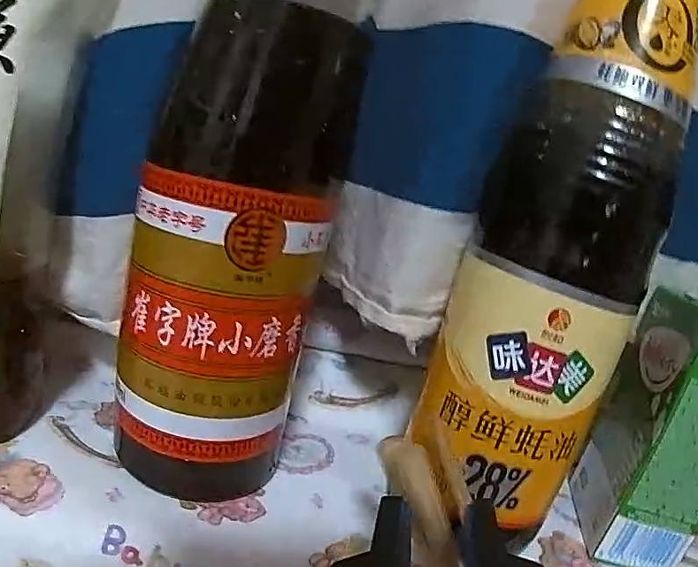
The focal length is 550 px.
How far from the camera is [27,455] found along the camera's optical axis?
0.161 metres

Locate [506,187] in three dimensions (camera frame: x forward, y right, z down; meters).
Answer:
(0.159, 0.047, -0.030)

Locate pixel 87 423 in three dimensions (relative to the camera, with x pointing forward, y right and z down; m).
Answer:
(0.189, -0.103, 0.049)

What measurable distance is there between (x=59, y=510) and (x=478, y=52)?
195mm

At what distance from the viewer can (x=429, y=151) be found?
17.6 centimetres

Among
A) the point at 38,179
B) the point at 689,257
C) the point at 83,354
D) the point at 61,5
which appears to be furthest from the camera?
the point at 83,354

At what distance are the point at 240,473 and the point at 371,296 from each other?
0.077 m

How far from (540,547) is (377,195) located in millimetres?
147

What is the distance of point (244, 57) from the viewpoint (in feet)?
0.465

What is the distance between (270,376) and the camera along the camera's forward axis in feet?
0.543

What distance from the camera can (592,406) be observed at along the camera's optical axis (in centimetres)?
15.6

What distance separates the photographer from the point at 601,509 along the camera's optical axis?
0.616ft

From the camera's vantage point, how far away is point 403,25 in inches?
7.46

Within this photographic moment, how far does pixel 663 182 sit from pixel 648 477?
0.107m

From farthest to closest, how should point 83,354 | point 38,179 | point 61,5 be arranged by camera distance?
1. point 83,354
2. point 38,179
3. point 61,5

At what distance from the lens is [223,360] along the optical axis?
0.505ft

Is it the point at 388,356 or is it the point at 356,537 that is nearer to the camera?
the point at 356,537

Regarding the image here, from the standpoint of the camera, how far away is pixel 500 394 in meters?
0.154

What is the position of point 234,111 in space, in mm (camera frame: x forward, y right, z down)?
(143, -32, -48)

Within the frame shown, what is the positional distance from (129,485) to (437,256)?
0.130m

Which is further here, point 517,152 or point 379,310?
point 379,310

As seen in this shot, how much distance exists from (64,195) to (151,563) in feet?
0.423

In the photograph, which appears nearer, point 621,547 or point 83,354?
point 621,547
